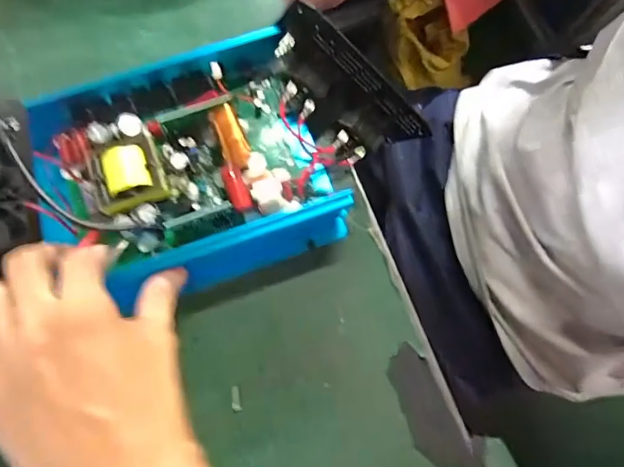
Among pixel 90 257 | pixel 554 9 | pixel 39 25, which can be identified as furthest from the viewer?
pixel 554 9

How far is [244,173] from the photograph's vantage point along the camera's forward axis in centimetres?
31.9

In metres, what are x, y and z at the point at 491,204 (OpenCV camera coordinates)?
(0.172, -0.030, 0.443)

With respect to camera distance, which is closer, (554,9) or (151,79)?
(151,79)

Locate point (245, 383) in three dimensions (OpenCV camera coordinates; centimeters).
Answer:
(-4.6, 10.0, 30.9)

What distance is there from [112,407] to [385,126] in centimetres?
26.7

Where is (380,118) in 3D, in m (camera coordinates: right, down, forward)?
(0.053, -0.091, 0.345)

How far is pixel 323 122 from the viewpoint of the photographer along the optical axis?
337 mm

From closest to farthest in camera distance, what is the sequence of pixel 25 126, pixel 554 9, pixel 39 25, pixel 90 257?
pixel 90 257 → pixel 25 126 → pixel 39 25 → pixel 554 9

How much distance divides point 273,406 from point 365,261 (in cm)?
11.9

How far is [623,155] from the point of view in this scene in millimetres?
326

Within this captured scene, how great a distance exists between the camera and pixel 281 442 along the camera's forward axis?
307 millimetres

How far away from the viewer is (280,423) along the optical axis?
1.011ft

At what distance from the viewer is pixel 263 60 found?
320mm

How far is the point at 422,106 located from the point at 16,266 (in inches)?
17.28

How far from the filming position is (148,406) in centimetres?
19.7

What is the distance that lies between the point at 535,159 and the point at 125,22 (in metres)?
0.376

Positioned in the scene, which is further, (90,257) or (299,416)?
(299,416)

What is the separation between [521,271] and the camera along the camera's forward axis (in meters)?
0.437

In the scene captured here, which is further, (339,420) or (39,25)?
(39,25)

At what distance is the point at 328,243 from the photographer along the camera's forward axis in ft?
1.103

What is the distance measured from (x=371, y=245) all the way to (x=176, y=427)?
0.190m

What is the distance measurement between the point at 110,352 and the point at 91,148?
0.158 metres
